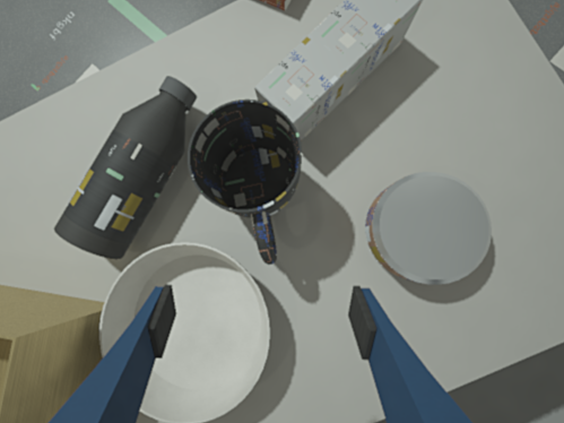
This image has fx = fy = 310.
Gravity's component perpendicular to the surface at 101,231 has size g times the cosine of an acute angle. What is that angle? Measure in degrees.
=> 37
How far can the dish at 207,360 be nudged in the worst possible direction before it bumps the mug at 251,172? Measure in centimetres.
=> 1.6
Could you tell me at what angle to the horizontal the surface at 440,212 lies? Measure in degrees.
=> 0
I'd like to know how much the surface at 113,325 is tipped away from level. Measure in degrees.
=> 77
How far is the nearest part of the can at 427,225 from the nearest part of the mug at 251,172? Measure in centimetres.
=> 6.2
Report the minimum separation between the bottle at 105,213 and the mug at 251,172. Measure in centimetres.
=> 3.2
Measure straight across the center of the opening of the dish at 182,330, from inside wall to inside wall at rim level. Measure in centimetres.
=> 13.1
